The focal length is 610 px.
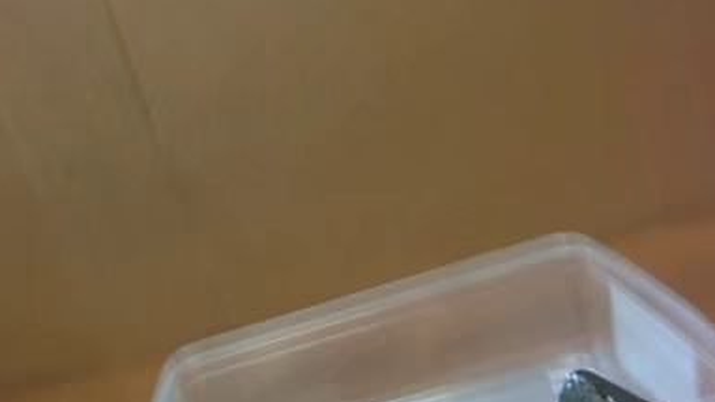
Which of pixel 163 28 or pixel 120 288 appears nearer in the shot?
pixel 163 28

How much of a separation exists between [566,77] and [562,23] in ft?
0.166

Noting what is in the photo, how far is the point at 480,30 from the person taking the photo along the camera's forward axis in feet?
1.907

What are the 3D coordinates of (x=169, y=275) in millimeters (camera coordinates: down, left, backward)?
(81, 204, -638)

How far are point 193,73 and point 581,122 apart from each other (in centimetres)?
37.5

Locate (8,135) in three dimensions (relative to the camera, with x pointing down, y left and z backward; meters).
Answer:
(-0.066, 0.354, -0.569)

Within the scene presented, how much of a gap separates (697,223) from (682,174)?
0.049 m

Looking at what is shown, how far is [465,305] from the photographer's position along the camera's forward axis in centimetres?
45.7

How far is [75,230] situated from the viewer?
0.611 m

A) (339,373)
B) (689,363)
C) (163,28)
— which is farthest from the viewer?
(163,28)

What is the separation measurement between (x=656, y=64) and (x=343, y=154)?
0.300 meters

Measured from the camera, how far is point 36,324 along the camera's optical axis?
646 mm

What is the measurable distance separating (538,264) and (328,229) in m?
0.240

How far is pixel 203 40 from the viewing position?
0.558 metres

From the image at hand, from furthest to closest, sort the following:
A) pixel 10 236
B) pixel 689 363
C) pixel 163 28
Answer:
1. pixel 10 236
2. pixel 163 28
3. pixel 689 363

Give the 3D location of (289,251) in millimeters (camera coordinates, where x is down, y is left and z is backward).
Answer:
(53, 74, -640)

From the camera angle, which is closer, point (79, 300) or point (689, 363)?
point (689, 363)

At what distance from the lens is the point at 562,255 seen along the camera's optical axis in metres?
0.451

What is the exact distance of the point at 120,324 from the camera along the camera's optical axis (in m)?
0.653

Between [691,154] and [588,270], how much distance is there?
0.269 meters

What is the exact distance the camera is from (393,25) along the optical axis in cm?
57.2

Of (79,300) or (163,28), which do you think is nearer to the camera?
(163,28)

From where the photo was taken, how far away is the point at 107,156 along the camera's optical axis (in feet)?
1.924
